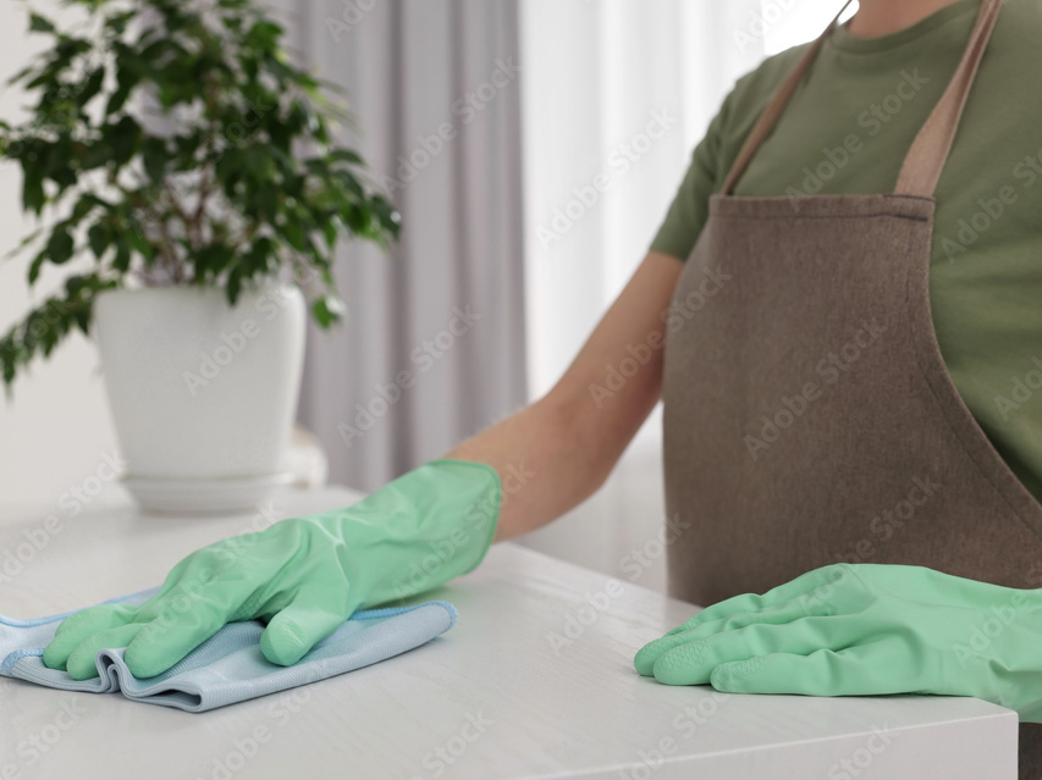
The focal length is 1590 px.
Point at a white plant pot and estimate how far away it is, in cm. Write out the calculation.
Position in the image: (202, 391)
Edge pixels: (192, 288), (214, 510)
Size in pixels = sqrt((214 - 192)^2 + (510 - 288)^2) = 223 px
Actual size: about 16.9 cm
Depth = focal length * actual size / size in pixels = 1590 * 16.9 / 223 = 120.5 cm
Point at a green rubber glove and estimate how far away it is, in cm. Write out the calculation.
Position in the image: (299, 574)
Edge pixels: (47, 665), (497, 501)
Size in pixels = sqrt((497 - 47)^2 + (665 - 501)^2) = 479 px
Actual size: about 24.7 cm
Depth = focal length * actual size / size in pixels = 1590 * 24.7 / 479 = 82.0 cm
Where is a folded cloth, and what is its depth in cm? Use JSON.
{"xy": [205, 665], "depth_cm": 73.6}
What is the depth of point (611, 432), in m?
1.051
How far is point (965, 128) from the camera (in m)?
0.900
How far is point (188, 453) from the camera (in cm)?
120.1
